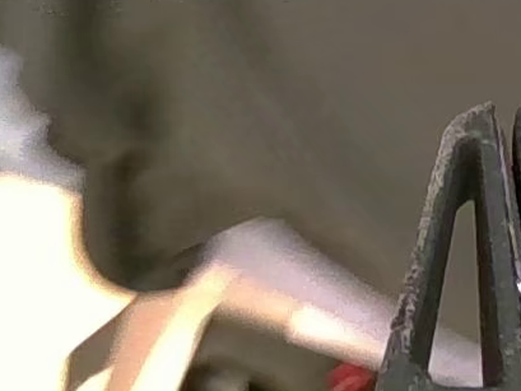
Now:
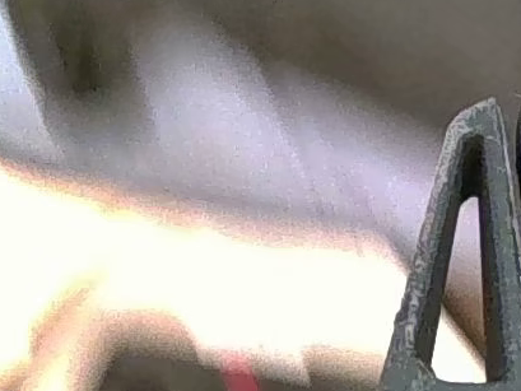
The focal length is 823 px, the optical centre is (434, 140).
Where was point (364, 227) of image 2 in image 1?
out of view
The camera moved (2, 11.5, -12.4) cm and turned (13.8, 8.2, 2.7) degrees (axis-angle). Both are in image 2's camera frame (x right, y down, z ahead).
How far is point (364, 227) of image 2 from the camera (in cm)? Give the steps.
Match in image 1: out of view, so can't triangulate
Depth ≈ 33.2 cm
